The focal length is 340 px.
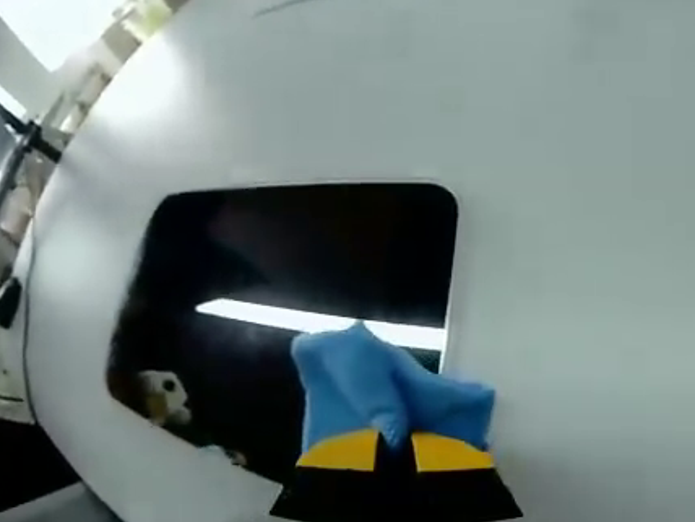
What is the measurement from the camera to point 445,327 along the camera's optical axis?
14.0cm

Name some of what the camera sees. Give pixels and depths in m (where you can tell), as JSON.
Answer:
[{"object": "white round table", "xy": [621, 124], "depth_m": 0.151}, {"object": "dark rectangular mirror", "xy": [280, 278]}, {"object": "blue cleaning cloth", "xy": [385, 387], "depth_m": 0.114}]

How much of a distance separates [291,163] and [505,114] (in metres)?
0.139

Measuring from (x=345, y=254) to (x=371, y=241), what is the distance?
0.014 meters

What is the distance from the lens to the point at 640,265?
0.120 metres

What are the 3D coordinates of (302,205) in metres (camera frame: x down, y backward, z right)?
(-0.032, -0.193, -0.026)

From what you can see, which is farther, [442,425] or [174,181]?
[174,181]

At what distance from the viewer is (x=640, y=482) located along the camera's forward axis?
0.272 feet

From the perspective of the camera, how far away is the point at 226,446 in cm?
15.1

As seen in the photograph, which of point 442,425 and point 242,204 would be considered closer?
point 442,425

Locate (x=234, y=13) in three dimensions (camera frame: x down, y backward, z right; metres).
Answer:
(-0.405, -0.435, -0.195)

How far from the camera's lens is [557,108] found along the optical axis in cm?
17.0

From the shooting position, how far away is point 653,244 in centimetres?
12.1

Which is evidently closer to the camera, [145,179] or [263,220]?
[263,220]

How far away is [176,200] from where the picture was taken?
0.243 m

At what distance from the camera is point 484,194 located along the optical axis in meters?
0.163

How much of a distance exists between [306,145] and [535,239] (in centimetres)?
15.4

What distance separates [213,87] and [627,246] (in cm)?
38.4
